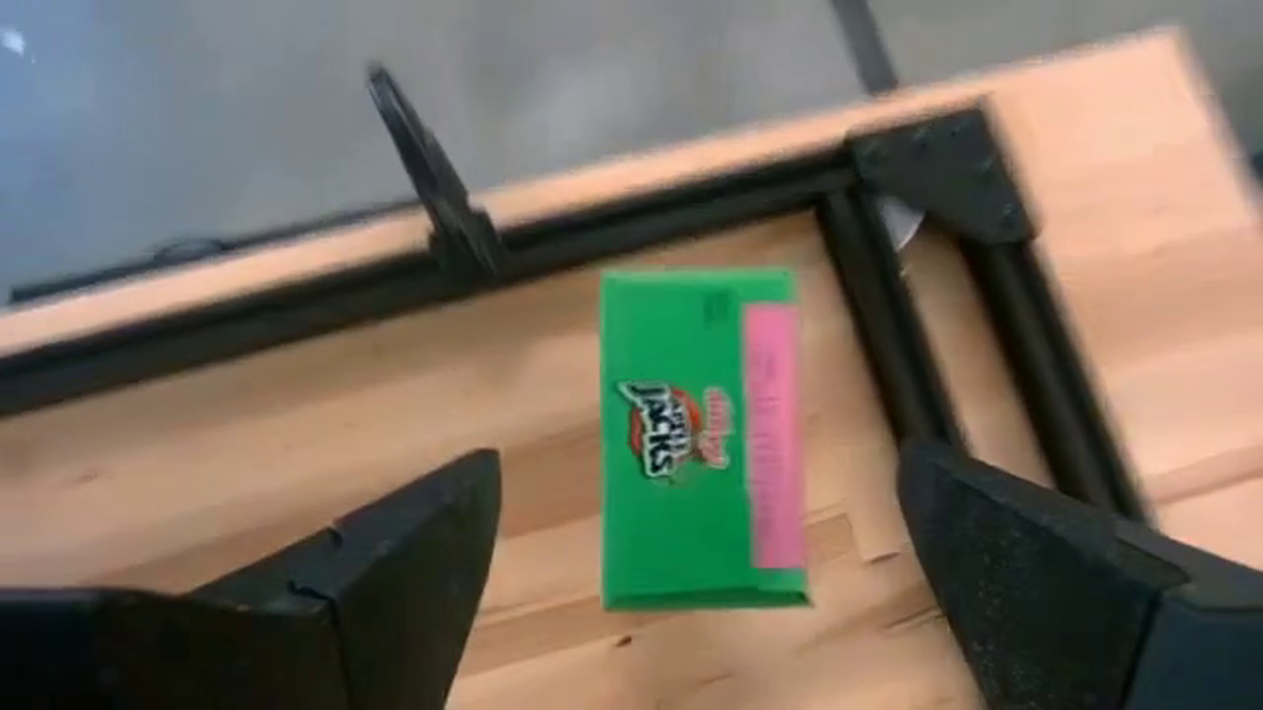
**Question:** What would the coordinates of the long dark bar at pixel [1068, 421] be in the camera's reference frame (x right, y down, z forward), in m?
**Answer:** (0.158, 0.024, 0.234)

